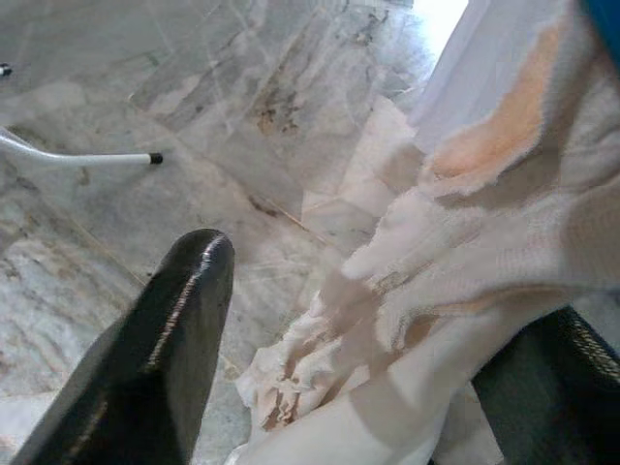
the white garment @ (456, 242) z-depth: 0.077 metres
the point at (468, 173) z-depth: 0.076 metres
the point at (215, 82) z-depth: 1.084 metres
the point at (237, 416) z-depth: 0.656 metres
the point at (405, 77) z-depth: 1.165 metres
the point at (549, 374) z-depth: 0.064 metres
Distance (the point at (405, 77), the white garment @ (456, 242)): 1.207 metres
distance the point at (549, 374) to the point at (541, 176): 0.032 metres
